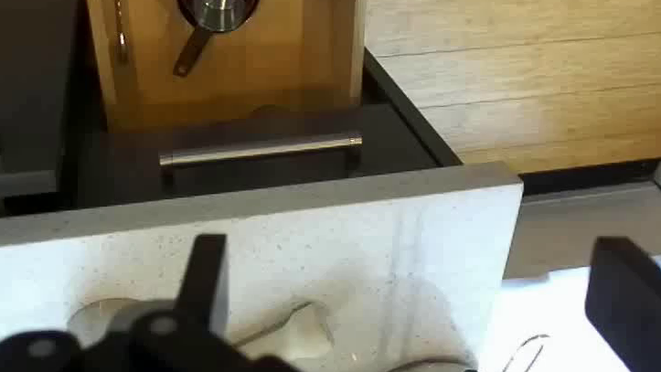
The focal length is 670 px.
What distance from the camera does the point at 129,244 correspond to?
0.483 metres

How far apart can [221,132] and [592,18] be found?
1.379 metres

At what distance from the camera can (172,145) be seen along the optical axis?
1.892ft

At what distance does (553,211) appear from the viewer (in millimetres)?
2080

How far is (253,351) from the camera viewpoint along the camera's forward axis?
21.72 inches

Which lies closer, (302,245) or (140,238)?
(140,238)

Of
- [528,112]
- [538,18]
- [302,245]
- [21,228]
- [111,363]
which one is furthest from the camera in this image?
[528,112]

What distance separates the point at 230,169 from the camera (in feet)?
1.837

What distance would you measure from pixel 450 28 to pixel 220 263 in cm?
155.4

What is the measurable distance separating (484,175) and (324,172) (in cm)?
13.0

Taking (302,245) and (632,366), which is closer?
(632,366)

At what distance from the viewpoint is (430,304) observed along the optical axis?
60.0 centimetres

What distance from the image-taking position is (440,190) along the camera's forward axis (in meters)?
0.534

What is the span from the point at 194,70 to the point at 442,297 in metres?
0.373

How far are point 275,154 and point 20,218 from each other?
212 mm

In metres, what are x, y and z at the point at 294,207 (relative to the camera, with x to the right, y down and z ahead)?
(-0.028, 0.016, 0.510)

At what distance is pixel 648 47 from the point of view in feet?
5.925

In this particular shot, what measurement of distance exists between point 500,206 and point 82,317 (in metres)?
0.341

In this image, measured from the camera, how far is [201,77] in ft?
2.494

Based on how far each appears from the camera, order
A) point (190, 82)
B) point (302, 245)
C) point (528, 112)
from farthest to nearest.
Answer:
1. point (528, 112)
2. point (190, 82)
3. point (302, 245)

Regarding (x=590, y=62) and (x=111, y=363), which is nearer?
(x=111, y=363)

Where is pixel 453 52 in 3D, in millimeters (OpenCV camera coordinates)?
(294, -323, 1652)

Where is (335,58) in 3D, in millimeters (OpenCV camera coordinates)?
(5, -136, 721)
